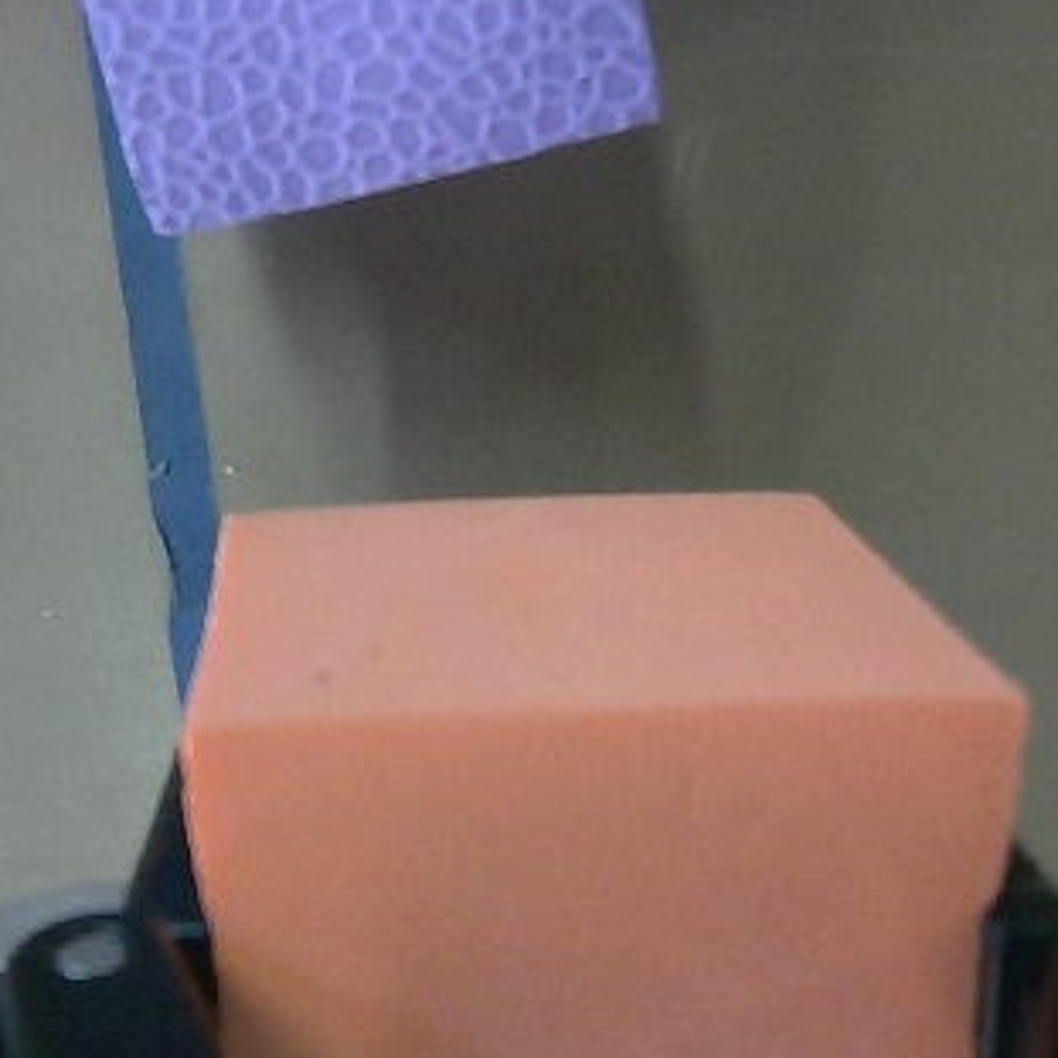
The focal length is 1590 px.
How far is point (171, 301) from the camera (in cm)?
24.3
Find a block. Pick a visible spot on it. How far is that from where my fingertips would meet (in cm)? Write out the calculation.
Where the fingertips would meet: pixel (561, 785), depth ≈ 15.9 cm
Block: pixel (603, 804), depth ≈ 11.2 cm
Forward = object depth - fingertip depth = 11.2 - 15.9 = -4.7 cm
Right of the fingertips ≈ 0.0 cm
Down from the fingertips ≈ -1.0 cm
Straight-line distance = sqrt(forward^2 + right^2 + down^2) = sqrt((-4.7)^2 + 0.0^2 + (-1.0)^2) = 4.8 cm
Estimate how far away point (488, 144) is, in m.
0.173
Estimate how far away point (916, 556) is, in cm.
25.4
